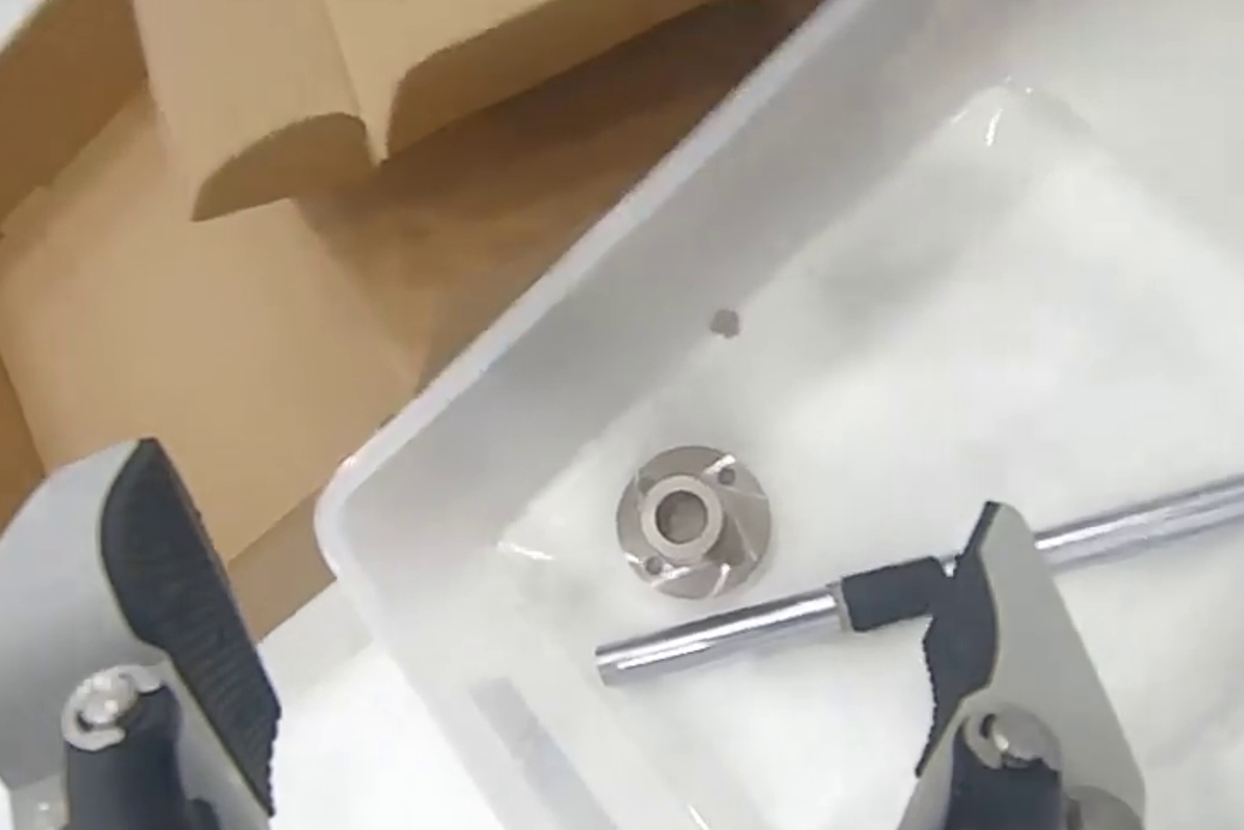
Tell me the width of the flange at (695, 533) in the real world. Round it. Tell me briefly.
About 6 centimetres across.
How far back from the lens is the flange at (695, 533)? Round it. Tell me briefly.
Its depth is about 29 centimetres.
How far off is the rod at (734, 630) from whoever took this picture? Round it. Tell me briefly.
About 29 centimetres from the camera.
